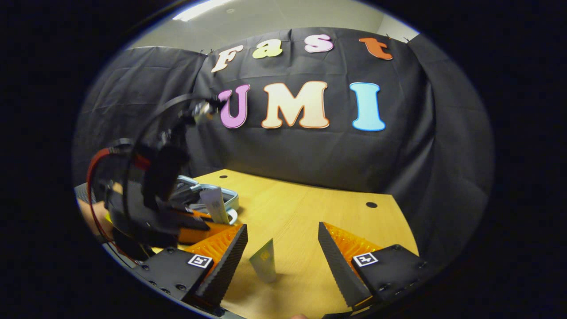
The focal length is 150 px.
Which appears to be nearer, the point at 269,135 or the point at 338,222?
the point at 338,222

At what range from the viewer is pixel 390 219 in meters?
0.39

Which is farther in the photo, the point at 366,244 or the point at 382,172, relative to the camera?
the point at 382,172

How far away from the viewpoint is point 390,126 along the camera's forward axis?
1.819 ft

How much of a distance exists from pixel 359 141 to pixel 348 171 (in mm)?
187

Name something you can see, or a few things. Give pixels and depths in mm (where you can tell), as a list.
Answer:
- green tube (263, 263)
- desk (292, 212): 510 mm

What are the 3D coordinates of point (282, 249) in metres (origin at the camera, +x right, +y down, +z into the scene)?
(-0.004, 0.268, 0.322)

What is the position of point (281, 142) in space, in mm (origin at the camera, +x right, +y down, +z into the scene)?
(-11, -132, 786)

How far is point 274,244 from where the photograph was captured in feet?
1.12

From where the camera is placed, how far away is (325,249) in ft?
0.39

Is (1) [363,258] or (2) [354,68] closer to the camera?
(1) [363,258]

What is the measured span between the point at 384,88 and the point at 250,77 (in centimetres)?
82.2

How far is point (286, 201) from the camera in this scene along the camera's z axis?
1.957 ft

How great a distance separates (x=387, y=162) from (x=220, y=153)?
1083 millimetres

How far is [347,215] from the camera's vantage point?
0.47m

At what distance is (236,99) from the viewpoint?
0.80 metres

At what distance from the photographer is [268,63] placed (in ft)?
2.30

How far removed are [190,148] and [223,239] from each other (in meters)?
1.27
